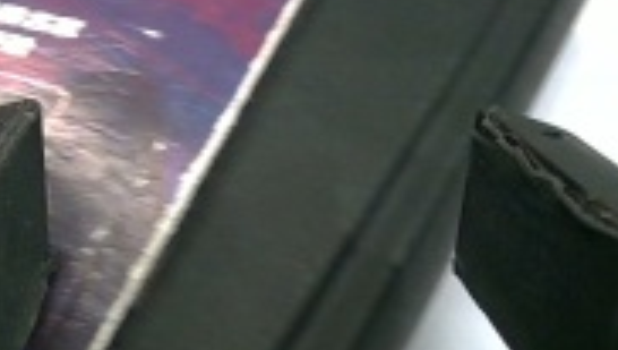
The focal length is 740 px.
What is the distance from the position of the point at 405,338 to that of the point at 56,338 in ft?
0.191

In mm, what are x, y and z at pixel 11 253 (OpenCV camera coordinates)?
(-33, 9, 78)

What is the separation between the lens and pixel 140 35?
0.434 feet

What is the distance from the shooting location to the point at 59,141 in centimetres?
11.8

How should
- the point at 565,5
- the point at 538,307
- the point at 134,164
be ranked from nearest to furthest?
the point at 538,307 < the point at 134,164 < the point at 565,5

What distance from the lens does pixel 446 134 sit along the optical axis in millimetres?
135

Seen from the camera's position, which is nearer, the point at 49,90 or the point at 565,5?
the point at 49,90

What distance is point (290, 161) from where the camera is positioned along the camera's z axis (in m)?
0.126

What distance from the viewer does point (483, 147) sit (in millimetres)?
95

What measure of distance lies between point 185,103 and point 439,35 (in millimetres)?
53

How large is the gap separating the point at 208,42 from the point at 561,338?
8.0 centimetres

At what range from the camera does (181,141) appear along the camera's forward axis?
0.123m

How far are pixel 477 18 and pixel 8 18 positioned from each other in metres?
0.092

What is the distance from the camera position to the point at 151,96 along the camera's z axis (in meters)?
0.126

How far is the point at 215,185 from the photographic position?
12.1cm

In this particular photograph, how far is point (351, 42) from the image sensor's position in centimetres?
14.3

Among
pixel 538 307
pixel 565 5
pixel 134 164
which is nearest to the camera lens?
pixel 538 307

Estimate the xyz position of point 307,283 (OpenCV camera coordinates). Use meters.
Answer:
(-0.001, 0.016, 0.114)

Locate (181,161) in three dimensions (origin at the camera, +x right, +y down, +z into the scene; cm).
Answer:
(-2.1, -0.2, 12.1)

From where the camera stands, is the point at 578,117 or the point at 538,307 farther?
the point at 578,117

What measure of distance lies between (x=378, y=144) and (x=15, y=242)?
69mm
